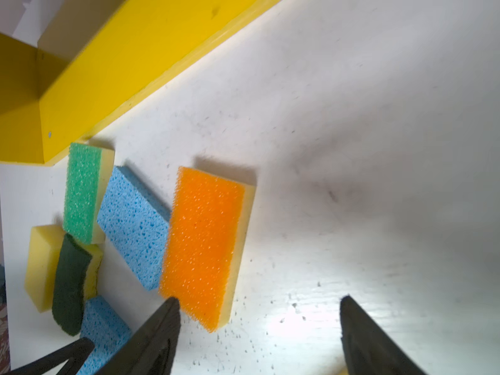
Q: Suppose the robot is aiming for the orange sponge near x=214, y=201 but is positioned above the light blue sponge near x=134, y=218 by mistake. To fix this, should it move right or left?
A: right
Q: In the OpenGL convention, where the camera looks down the negative z axis, which object has a z value nearer to zero, the orange sponge near x=214, y=201 or the green sponge near x=89, y=160?
A: the orange sponge
Q: To stretch a string straight from the camera to one object, which needs the longer string, the green sponge near x=89, y=160 or the orange sponge near x=214, y=201?
A: the green sponge
Q: From the viewpoint of someone facing the lens, which side is the green sponge near x=89, y=160 on when compared to the orange sponge near x=214, y=201, right or left?
A: right
Q: To move the green sponge near x=89, y=160 off the picture by the shortest route, should it be slid right or left?
A: left
